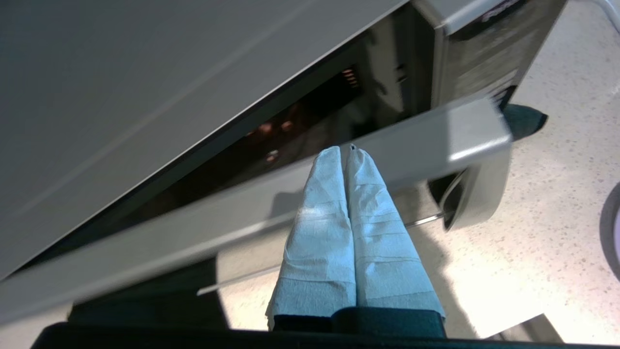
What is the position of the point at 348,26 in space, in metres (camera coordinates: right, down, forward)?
(0.022, -0.091, 0.190)

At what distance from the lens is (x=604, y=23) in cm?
37.9

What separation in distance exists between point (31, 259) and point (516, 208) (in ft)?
1.62

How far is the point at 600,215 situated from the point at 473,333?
0.631ft

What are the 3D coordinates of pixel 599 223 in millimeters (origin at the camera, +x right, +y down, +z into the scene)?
(318, 52, 341)

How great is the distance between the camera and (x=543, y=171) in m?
0.37

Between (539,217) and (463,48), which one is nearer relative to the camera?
(463,48)

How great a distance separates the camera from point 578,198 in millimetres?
352

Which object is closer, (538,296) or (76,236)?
(76,236)

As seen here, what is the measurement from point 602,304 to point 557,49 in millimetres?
303

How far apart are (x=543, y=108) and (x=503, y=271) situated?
8.15 inches

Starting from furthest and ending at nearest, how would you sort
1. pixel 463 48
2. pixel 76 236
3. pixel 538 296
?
pixel 538 296 > pixel 76 236 > pixel 463 48

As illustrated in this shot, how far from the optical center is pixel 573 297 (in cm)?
33.4

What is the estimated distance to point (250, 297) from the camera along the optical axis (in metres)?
0.45

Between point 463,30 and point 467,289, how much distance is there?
31.4cm

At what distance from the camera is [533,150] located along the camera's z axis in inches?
14.94

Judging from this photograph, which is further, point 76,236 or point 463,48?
point 76,236

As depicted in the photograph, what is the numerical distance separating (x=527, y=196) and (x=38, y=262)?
19.71 inches

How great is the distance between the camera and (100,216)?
241 millimetres

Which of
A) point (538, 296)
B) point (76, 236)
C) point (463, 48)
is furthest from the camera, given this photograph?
point (538, 296)

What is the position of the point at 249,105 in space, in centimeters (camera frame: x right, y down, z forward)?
(-4.1, -4.6, 20.6)

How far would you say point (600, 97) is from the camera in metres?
0.36

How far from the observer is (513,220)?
0.37 metres
